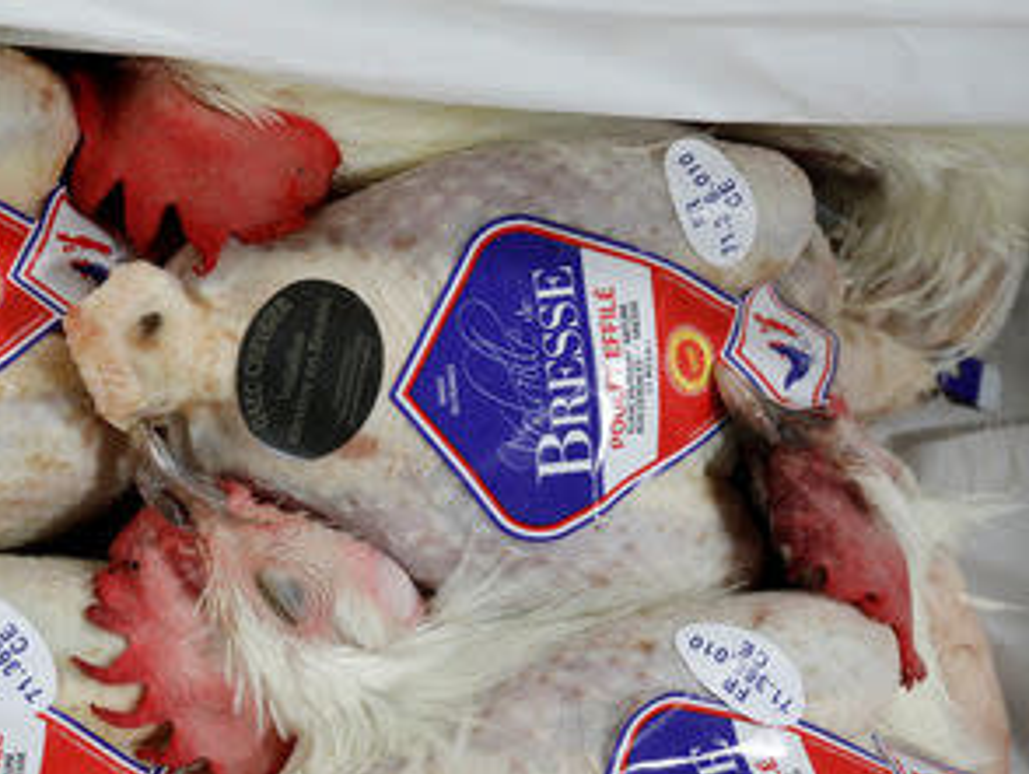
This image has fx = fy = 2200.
The camera sees the numbered date tag at <743, 670> at a depth of 69.4 centimeters.
Relative to the camera, the point at <173, 15> sits at a depth of 67.5 centimeters.
The point at <432, 621> is at a depth of 71.1 centimeters.
The range from the camera to the point at <400, 117> is 74.2 centimeters.
Looking through the camera, the point at <61, 190> is about 74.2 centimeters away.
